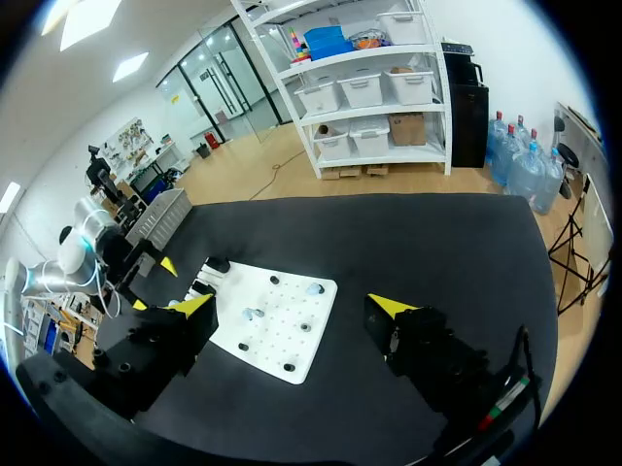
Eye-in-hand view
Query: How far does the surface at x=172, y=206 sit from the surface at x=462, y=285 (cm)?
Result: approx. 76.4 centimetres
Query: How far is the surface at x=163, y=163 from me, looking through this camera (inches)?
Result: approx. 142.9 inches
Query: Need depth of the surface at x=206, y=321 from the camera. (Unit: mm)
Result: approx. 90 millimetres
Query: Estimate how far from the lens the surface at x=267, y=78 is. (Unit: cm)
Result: approx. 275.6 centimetres
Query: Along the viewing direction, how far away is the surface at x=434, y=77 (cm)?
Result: approx. 91.9 centimetres
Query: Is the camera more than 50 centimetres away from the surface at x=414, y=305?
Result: no
